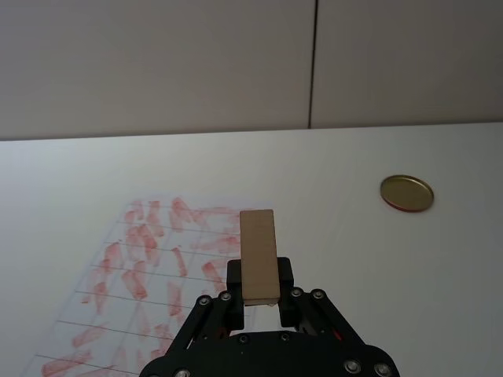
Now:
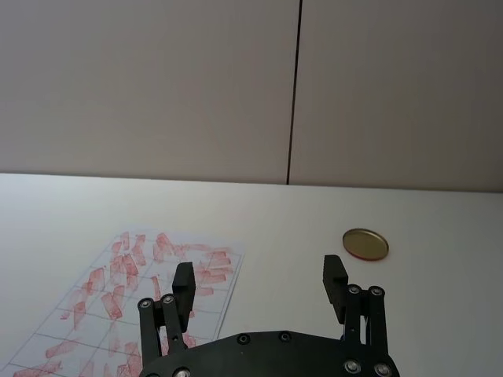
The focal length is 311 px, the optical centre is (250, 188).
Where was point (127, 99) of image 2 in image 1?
[116, 42]
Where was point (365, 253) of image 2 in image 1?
[407, 204]
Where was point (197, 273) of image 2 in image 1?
[222, 242]
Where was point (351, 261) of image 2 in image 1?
[390, 212]
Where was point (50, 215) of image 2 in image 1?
[52, 186]
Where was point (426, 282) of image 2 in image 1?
[480, 233]
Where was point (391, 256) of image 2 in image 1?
[436, 206]
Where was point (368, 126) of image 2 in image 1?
[407, 51]
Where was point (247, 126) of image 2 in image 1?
[261, 64]
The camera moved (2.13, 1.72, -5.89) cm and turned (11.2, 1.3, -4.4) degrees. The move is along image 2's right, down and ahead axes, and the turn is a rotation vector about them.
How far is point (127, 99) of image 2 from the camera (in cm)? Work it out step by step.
Same point in image 1: (116, 42)
Lens distortion: small
Without the rotation = (116, 42) rotated by (-11.2, -1.3, 4.4) degrees = (126, 101)
Shift in y = 101 - 99 = 2 px, too small to triangulate
Depth by eye ~ 53.0 cm
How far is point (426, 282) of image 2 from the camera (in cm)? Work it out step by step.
Same point in image 1: (480, 233)
Lens distortion: small
Without the rotation = (480, 233) rotated by (-11.2, -1.3, 4.4) degrees = (475, 315)
Shift in x = 475 - 426 = 49 px
Pixels from centre = 475 - 250 = 225 px
Depth = (focal length * move right - pixels from centre * move ahead) / shift = (311 * 2.13 - 225 * (-5.89)) / 49 = (662.43 - (-1325.25)) / 49 = 1987.68 / 49 = 40.6 cm
